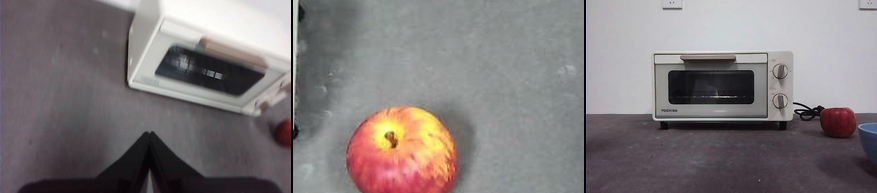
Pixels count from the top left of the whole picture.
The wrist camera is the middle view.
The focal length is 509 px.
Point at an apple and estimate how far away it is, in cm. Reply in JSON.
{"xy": [402, 159], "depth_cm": 33.5}
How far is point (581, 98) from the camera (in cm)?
39.1
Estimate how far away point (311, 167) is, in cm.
43.2
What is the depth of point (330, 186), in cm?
41.7
